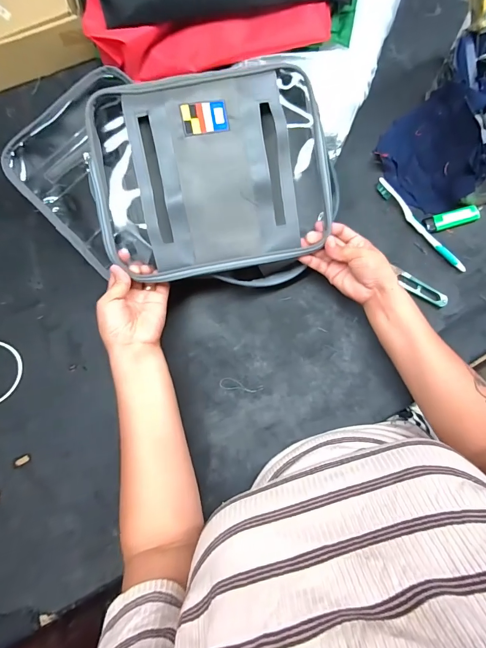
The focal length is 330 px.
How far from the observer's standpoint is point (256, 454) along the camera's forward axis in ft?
1.457

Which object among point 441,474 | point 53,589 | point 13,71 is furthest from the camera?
point 13,71

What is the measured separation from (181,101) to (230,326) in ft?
0.925

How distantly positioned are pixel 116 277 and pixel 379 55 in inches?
22.19

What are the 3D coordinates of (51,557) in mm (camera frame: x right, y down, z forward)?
(-228, 279, 449)

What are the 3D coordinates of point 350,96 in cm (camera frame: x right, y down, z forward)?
(17.7, -37.2, 50.3)

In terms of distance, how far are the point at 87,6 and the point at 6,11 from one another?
0.424 ft

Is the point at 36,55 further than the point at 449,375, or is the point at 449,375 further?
the point at 36,55

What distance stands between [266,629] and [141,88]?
0.474 metres

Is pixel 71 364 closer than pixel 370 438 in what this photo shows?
No

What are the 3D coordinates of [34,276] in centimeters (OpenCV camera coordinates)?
(-31.1, -7.5, 53.0)

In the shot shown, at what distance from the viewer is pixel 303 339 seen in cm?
46.1

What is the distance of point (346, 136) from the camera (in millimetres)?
499

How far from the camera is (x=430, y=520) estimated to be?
0.205 meters

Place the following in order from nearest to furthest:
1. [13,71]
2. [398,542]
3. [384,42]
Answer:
[398,542]
[384,42]
[13,71]

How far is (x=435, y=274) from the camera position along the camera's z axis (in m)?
0.453

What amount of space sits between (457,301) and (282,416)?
0.291 m

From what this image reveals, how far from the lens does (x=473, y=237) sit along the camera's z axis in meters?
0.453

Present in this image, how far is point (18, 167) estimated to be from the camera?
488 millimetres

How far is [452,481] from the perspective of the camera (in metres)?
0.224

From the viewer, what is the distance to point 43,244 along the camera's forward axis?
544mm

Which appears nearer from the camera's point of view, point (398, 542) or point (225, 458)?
point (398, 542)
